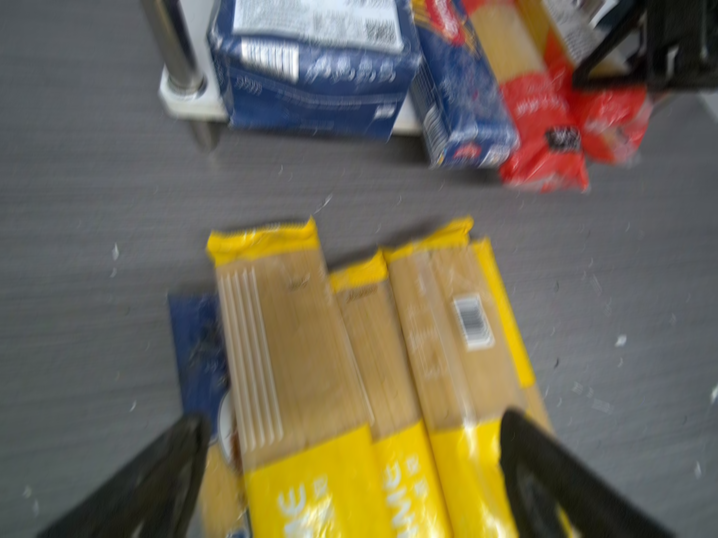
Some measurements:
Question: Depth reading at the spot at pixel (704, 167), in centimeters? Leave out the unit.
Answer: 45.8

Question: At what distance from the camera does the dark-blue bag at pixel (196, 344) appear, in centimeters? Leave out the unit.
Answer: 21.5

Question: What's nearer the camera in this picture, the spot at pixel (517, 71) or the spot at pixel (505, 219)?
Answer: spot at pixel (517, 71)

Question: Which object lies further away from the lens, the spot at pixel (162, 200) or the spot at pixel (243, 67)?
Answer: spot at pixel (162, 200)

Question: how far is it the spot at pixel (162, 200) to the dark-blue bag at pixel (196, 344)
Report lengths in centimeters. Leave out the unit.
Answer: 14.2

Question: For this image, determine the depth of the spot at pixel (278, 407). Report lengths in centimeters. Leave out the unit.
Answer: 19.8

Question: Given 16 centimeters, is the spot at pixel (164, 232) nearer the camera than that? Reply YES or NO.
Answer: NO

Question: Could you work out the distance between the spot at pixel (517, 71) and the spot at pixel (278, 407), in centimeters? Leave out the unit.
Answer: 33.5

